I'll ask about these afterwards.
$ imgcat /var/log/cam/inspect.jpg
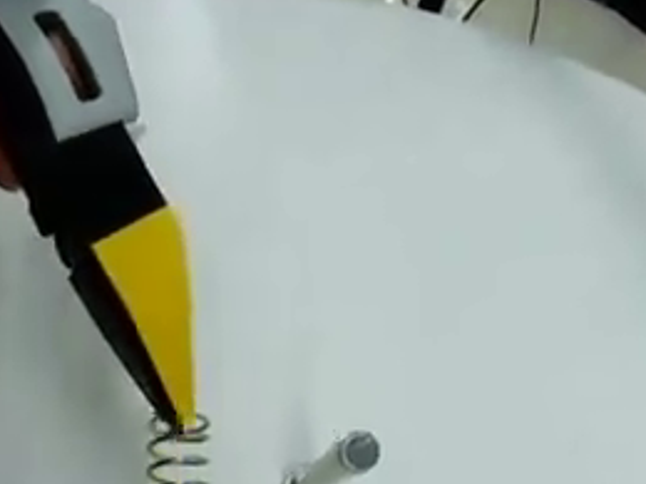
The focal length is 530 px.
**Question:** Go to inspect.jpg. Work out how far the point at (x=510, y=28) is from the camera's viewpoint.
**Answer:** About 216.6 cm from the camera.

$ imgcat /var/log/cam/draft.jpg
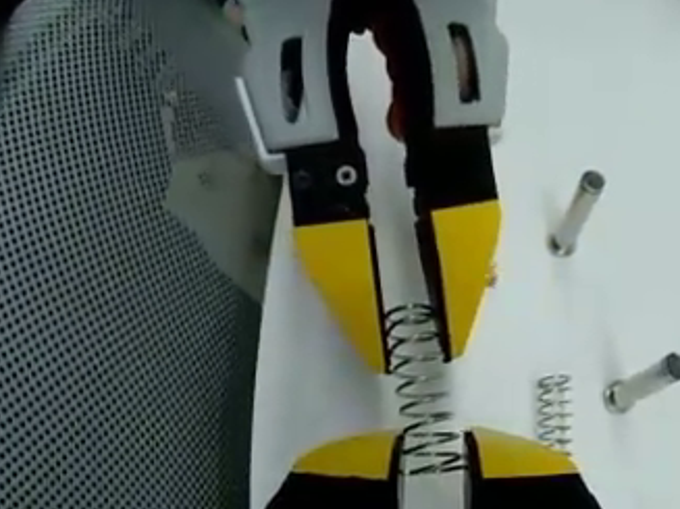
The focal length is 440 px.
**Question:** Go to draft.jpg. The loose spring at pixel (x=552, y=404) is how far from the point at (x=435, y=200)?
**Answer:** That's roughly 12.6 cm.

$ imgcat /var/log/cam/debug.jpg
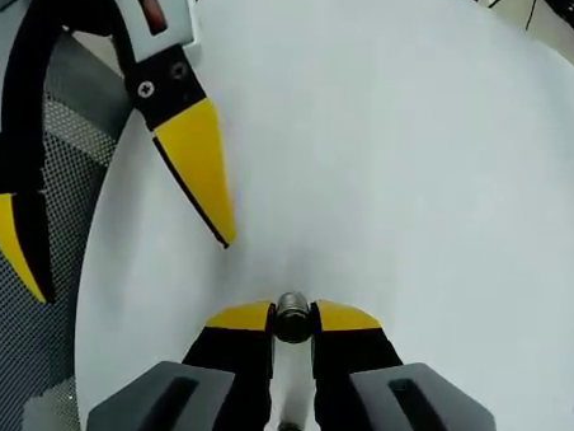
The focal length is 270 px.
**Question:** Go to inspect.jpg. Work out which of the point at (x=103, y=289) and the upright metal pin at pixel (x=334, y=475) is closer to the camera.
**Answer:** That's the point at (x=103, y=289).

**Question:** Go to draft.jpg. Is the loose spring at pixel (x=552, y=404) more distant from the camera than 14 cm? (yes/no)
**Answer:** yes

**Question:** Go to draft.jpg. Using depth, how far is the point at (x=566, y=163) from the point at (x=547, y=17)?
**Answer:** 19.3 cm or so.

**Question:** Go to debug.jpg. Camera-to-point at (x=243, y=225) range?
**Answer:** Somewhere near 16.0 cm.

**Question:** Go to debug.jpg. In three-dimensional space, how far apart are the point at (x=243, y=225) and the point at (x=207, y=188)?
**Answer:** About 7.0 cm.

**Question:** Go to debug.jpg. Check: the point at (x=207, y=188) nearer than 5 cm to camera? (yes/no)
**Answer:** no

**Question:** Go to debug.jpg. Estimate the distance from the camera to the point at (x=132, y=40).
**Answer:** Looks like 6.6 cm.

